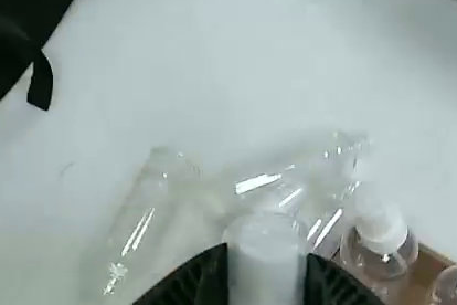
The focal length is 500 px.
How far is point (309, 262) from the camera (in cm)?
13.2
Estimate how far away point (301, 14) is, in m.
0.489
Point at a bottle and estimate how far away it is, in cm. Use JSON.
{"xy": [123, 260], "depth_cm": 38.9}
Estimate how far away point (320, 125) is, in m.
0.426
